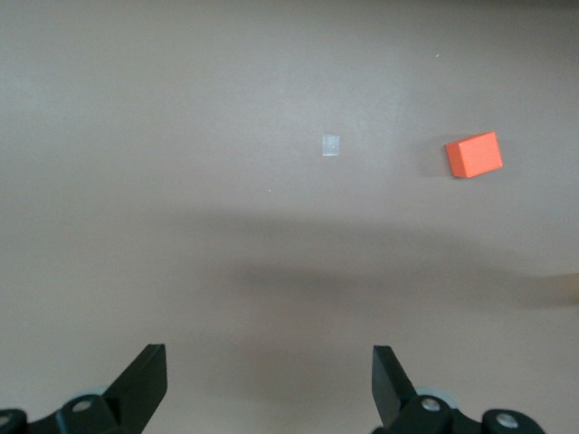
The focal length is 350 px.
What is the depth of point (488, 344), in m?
0.559
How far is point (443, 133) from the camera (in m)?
0.503
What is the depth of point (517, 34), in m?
0.475
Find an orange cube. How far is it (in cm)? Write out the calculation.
Position in the image: (475, 154)
Edge pixels: (469, 137), (479, 174)
Size in pixels = sqrt((479 - 469)^2 + (174 - 137)^2) = 38 px
Real size: about 5.1 cm
Depth = focal length * real size / size in pixels = 350 * 5.1 / 38 = 47.0 cm
